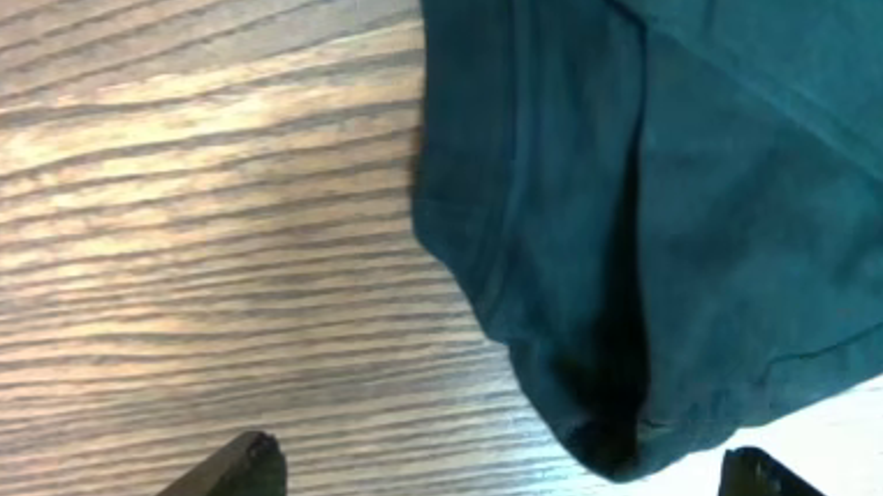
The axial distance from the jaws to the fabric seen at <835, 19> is 3.2 inches.
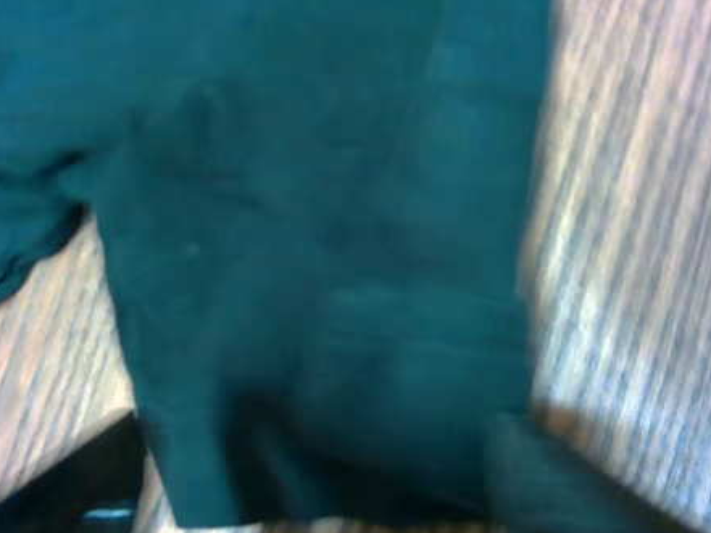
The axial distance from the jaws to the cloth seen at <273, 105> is 2.4 inches.
